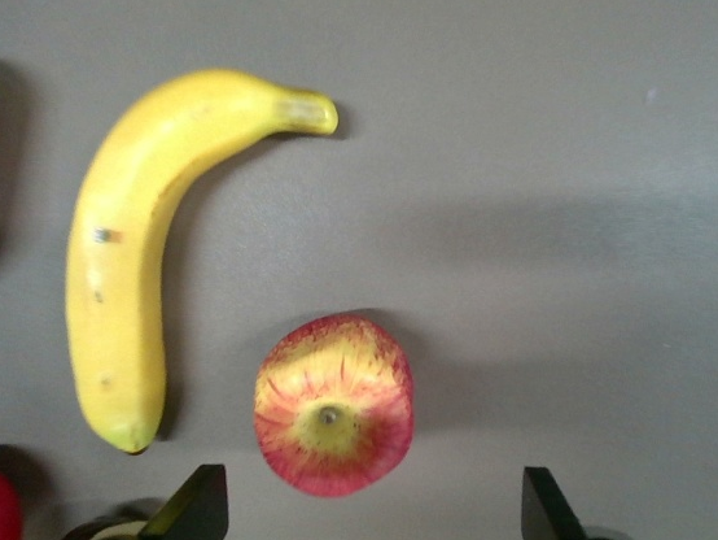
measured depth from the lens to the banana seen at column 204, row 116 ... 206 mm
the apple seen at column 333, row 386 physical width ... 61 mm
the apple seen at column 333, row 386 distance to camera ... 189 mm
